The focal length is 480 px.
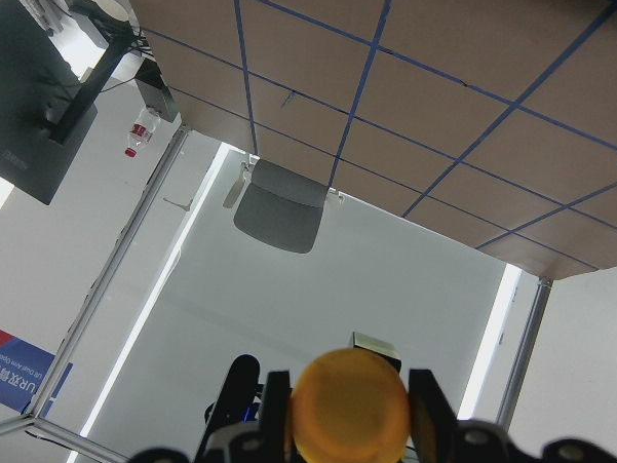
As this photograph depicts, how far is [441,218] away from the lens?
1309 millimetres

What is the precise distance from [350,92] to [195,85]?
1.457 ft

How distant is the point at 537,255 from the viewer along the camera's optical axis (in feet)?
4.18

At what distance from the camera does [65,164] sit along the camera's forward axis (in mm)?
1326

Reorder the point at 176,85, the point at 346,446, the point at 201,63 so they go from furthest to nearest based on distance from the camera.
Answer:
the point at 176,85 → the point at 201,63 → the point at 346,446

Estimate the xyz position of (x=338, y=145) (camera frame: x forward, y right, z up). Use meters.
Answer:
(1.144, 0.072, 0.207)

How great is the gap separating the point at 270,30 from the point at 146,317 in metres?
1.95

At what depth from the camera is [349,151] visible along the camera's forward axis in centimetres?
115.1

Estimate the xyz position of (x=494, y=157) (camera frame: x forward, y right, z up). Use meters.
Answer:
(0.910, 0.356, 0.142)

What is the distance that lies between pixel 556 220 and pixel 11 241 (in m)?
2.50

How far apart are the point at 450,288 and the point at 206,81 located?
70.85 inches

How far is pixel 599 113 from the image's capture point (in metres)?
0.68

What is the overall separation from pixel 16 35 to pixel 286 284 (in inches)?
66.98

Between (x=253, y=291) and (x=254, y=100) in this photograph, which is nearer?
(x=254, y=100)

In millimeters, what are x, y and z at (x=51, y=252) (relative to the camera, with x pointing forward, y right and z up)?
(2455, -1312, -105)

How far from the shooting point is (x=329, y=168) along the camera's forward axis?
1.30 metres

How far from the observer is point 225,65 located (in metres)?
1.00

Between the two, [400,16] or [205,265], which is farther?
[205,265]

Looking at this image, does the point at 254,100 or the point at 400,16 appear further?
the point at 254,100

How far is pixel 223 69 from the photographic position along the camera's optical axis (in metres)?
1.02

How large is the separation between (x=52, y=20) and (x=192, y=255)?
1401 millimetres

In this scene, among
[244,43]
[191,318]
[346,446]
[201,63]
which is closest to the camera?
[346,446]

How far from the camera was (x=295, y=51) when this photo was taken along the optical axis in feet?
2.79
